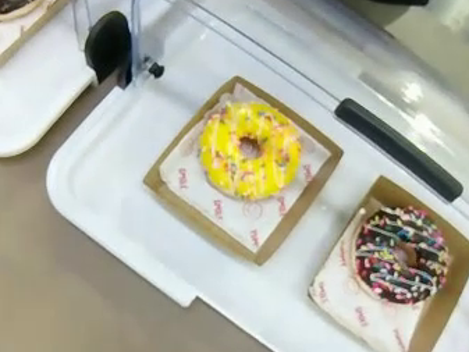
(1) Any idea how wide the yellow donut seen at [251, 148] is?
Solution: 90 millimetres
